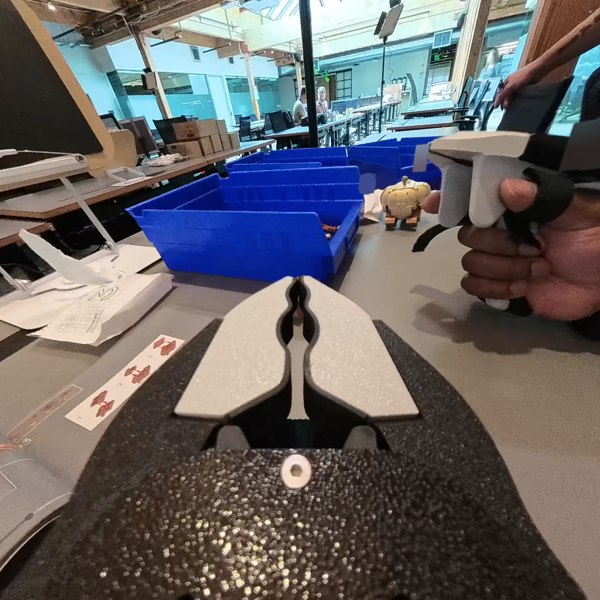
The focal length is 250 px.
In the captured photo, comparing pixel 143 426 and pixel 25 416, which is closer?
pixel 143 426

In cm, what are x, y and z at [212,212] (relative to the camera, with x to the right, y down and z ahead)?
(-10.3, -10.2, 29.4)

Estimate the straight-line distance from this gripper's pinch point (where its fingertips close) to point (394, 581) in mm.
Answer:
119

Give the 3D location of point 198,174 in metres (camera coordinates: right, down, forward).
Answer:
(-0.880, -1.095, 2.191)

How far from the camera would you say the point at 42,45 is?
37.2 centimetres

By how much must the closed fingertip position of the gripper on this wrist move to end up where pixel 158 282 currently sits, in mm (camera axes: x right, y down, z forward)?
(-185, -12, 188)

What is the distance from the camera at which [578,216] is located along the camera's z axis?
0.171m

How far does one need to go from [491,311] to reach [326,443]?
21.5 cm

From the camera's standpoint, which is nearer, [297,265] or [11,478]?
[11,478]

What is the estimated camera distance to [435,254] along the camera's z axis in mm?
358

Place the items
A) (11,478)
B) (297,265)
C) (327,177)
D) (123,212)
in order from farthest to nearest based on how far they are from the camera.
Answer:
(123,212), (327,177), (297,265), (11,478)

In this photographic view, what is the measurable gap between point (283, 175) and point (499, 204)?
1.167 feet

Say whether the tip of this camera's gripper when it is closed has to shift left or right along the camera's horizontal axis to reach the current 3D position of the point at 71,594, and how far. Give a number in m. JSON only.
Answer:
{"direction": "left", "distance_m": 0.032}

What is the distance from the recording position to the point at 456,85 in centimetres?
451.5

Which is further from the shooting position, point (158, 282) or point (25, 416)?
point (158, 282)

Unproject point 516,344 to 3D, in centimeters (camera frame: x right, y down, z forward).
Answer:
(19.1, 3.9, 22.2)

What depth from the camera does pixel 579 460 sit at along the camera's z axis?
15.1 centimetres

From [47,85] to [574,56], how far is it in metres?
1.325

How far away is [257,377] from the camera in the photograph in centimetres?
7.2

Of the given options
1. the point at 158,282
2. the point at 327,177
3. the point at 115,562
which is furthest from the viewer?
the point at 327,177

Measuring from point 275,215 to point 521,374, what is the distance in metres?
0.259

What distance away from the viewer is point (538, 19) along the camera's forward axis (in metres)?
1.008

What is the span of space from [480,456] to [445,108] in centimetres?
487.5

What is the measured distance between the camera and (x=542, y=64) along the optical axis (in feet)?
2.597

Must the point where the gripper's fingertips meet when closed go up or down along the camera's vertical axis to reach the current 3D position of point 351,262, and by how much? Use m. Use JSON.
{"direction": "up", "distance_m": 0.045}

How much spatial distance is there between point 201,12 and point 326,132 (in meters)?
3.555

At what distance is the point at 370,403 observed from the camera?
0.066 metres
